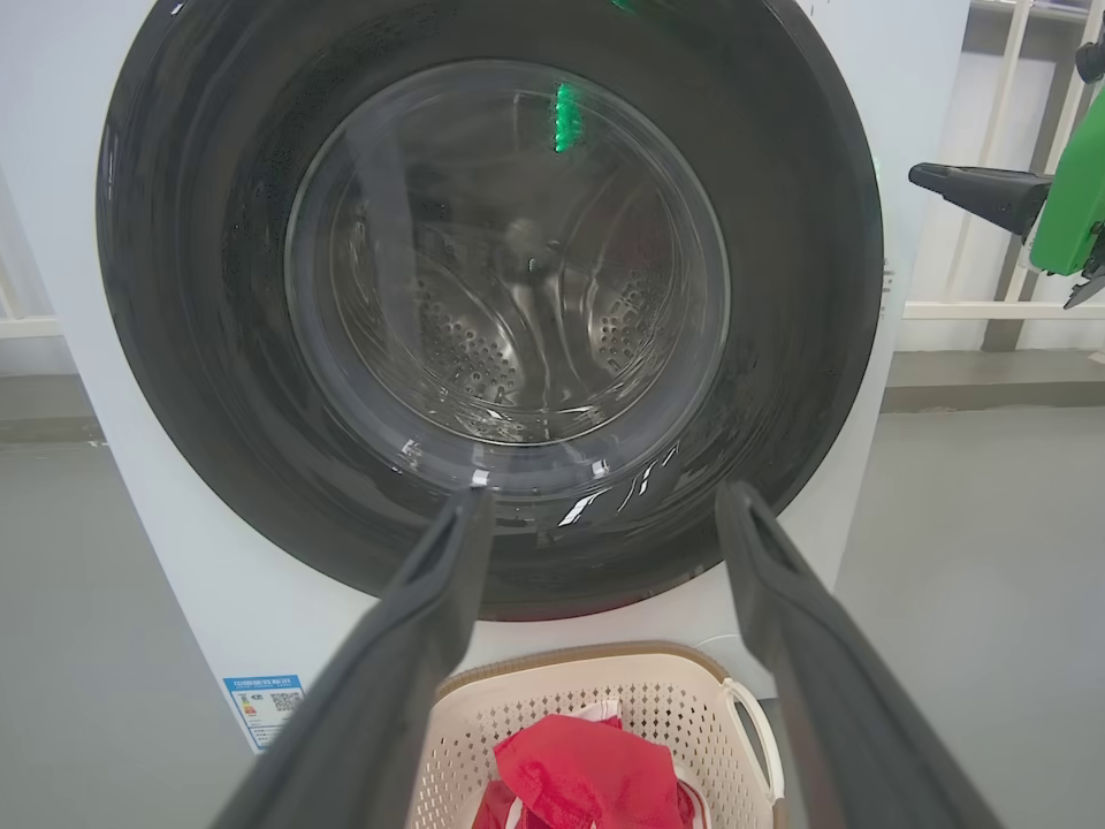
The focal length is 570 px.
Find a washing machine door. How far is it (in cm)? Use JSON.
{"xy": [197, 288], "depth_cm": 32.2}
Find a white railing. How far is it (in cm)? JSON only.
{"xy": [1038, 310], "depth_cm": 129.5}
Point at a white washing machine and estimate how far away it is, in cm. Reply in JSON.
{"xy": [923, 69], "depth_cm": 35.1}
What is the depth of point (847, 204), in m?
0.329
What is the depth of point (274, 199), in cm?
32.1
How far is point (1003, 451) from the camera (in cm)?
109.7
